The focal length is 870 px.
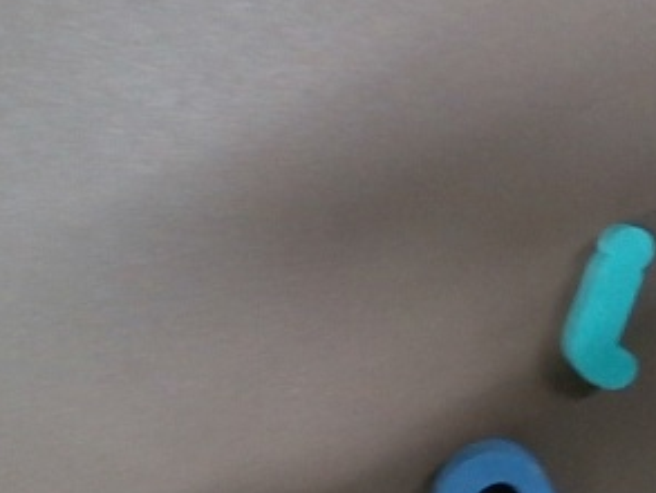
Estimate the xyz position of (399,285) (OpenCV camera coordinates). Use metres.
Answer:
(0.015, 0.008, 0.176)

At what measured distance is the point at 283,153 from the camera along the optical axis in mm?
173

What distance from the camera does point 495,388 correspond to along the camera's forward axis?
17.8 centimetres

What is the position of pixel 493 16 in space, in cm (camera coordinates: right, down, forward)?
(3.2, -4.5, 16.8)

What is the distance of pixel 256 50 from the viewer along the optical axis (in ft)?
0.560

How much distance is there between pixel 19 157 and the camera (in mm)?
176

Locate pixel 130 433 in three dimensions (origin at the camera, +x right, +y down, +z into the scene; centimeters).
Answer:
(-3.9, 3.8, 18.2)

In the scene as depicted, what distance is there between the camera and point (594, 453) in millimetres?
179

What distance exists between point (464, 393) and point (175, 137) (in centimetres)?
7.7

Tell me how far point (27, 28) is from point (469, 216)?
0.090 metres

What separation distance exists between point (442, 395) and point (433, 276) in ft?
0.083

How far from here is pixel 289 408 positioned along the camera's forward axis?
0.180 metres

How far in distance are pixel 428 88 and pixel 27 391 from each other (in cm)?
9.9

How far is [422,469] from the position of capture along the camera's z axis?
181 millimetres

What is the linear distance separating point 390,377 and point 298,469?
0.027 meters

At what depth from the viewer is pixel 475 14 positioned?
0.551 feet

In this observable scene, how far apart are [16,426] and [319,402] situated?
2.35 inches

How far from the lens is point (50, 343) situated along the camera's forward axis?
0.591 feet
